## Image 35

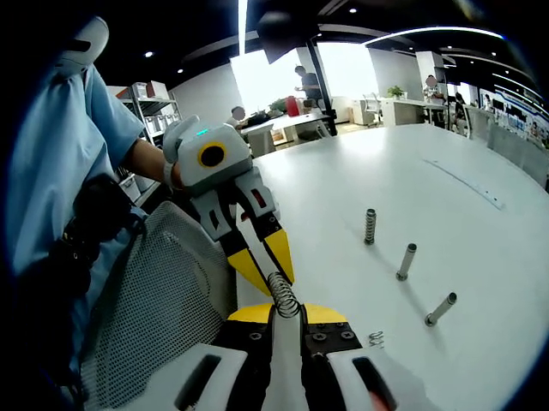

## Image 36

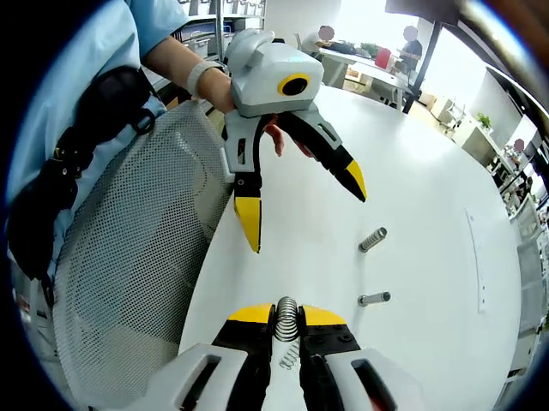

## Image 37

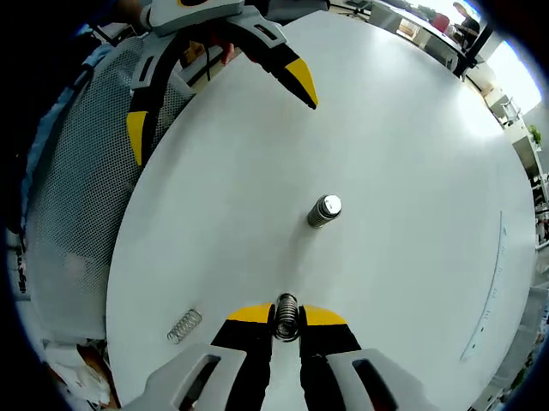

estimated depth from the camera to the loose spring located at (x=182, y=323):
0.140 meters
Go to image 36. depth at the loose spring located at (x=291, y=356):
0.175 meters
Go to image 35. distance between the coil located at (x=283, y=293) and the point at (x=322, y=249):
0.164 meters
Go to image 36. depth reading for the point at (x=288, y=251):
0.243 meters
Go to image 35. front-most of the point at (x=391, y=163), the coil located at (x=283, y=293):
the coil located at (x=283, y=293)
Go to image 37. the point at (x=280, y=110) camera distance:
0.181 meters
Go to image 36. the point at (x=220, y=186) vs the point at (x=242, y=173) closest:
the point at (x=242, y=173)
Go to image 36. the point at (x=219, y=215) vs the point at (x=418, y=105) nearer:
the point at (x=219, y=215)
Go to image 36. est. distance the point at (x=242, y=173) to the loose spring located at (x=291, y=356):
0.214 meters
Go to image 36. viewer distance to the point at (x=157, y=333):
0.171 meters
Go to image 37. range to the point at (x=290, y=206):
0.163 meters
